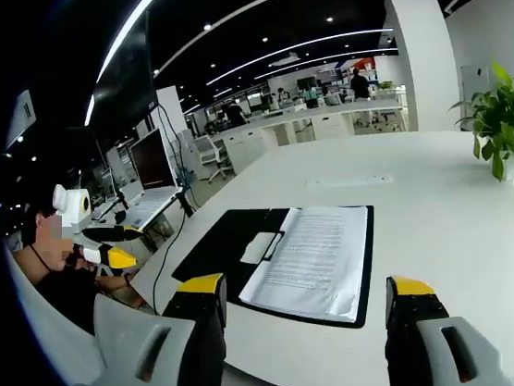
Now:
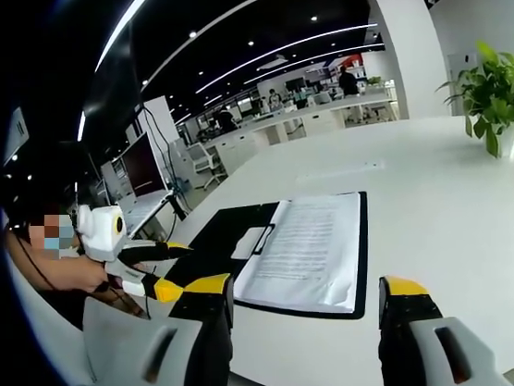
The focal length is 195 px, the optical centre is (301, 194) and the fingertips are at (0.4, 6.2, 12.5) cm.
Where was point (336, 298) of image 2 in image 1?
[340, 309]
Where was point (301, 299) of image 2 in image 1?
[309, 307]
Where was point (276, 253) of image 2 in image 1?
[286, 261]
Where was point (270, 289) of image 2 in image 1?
[279, 295]
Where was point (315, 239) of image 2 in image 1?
[324, 250]
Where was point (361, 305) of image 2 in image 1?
[361, 316]
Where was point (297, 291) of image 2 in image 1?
[305, 299]
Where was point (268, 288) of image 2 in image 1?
[277, 294]
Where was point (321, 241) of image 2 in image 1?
[329, 253]
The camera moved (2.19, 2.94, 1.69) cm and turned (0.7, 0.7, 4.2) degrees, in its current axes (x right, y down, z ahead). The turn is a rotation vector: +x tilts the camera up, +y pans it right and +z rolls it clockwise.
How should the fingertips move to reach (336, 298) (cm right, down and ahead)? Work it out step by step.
Same point in image 1: (340, 309)
Lens distortion: too large to triangulate
Depth ~ 24.0 cm
Right of the camera ~ 4.8 cm
Down from the camera ~ 14.3 cm
From the fingertips = (right, down, depth) - fingertips = (4.8, 14.3, 24.0) - (0.4, 6.2, 12.5) = (4.4, 8.1, 11.5) cm
Between the fingers? no
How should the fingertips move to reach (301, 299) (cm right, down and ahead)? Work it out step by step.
Same point in image 1: (309, 307)
Lens distortion: too large to triangulate
Depth ~ 25.6 cm
Right of the camera ~ 0.0 cm
Down from the camera ~ 15.2 cm
From the fingertips = (right, down, depth) - fingertips = (0.0, 15.2, 25.6) - (0.4, 6.2, 12.5) = (-0.4, 9.0, 13.1) cm
Between the fingers? no
